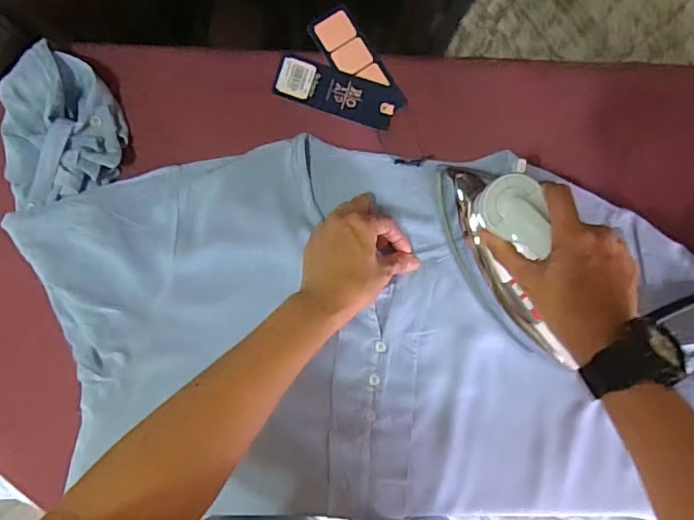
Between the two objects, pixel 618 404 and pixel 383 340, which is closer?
pixel 618 404

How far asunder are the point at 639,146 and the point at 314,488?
1.607ft

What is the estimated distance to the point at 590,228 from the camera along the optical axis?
38.5 centimetres

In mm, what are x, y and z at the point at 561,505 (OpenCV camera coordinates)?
(217, 248, 519)

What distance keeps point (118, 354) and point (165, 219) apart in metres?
0.135

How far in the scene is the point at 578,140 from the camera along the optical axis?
545 millimetres

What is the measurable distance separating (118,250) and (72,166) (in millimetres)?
85

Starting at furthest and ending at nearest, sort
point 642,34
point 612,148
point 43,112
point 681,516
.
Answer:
point 642,34 → point 612,148 → point 43,112 → point 681,516

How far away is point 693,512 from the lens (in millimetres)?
301

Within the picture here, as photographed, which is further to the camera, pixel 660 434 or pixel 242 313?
pixel 242 313

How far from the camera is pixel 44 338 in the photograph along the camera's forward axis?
0.522 metres

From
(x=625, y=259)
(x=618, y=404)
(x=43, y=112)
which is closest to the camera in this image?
(x=618, y=404)

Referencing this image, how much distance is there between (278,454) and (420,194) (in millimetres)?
297

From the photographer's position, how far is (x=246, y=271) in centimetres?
51.9

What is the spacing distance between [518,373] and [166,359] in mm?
346

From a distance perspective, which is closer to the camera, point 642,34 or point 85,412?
point 85,412

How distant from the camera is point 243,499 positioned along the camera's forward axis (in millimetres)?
511

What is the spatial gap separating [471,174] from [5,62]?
1.464 feet

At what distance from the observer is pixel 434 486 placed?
52.2cm

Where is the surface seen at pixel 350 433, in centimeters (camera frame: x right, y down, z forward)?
(0.4, 17.2, 51.7)

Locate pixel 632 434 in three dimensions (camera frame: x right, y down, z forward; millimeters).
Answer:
(190, 115, 339)

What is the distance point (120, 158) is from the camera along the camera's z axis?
19.87 inches

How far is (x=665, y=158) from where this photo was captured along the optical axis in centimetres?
53.6
